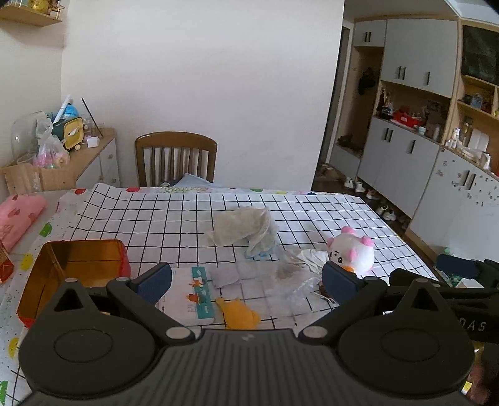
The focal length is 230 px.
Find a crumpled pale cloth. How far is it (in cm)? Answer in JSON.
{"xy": [243, 226], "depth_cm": 50.8}
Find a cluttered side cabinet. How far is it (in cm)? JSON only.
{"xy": [92, 155], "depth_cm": 80.7}
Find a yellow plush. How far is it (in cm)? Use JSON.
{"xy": [239, 314], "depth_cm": 33.0}
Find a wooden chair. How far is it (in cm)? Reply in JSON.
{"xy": [176, 157], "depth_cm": 124.4}
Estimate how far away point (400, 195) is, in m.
2.05
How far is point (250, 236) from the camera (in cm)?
50.4
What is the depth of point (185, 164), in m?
1.25
